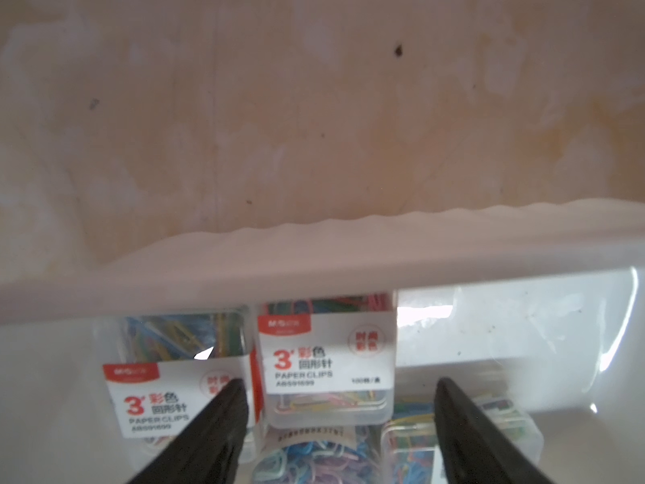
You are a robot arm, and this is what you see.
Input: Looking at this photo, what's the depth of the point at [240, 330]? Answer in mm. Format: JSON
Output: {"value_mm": 95}
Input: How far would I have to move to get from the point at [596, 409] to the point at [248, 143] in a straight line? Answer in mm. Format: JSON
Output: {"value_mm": 206}
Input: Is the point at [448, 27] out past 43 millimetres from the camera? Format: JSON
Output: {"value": true}
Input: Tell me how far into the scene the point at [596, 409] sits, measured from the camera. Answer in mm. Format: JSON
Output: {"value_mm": 133}
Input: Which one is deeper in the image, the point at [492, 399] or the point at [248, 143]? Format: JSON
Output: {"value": "point at [492, 399]"}
